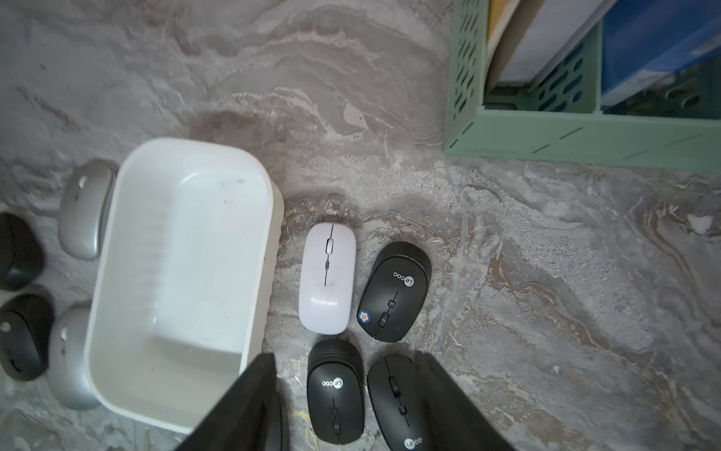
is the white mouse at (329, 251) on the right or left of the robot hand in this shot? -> Left
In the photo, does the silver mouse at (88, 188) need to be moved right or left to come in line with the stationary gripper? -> Right
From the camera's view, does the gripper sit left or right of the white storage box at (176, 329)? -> Right
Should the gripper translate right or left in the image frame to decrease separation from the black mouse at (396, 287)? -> Right
